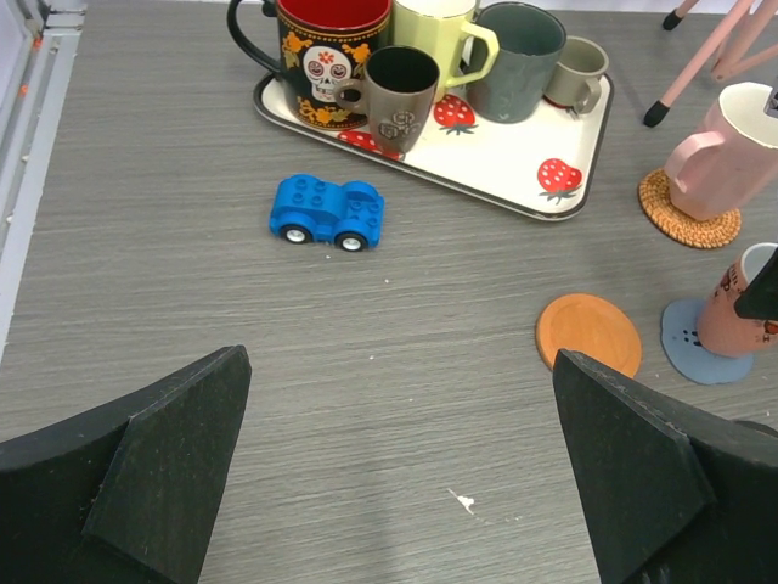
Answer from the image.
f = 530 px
Q: In this picture, the pink cup seen at x=733, y=335 is left of the gripper or right? Answer in a sentence.
A: To reach the pink cup seen at x=733, y=335, the hand has to go right.
Q: Is the gap between the fingertips and the small blue toy car smaller than 160 mm?
A: nope
Q: Is the fingertip distance to the white strawberry-print tray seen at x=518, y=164 shorter than 830 mm?
A: yep
Q: The pink cup seen at x=733, y=335: still ahead of the fingertips after they advance 300 mm in the direction they face?
A: nope
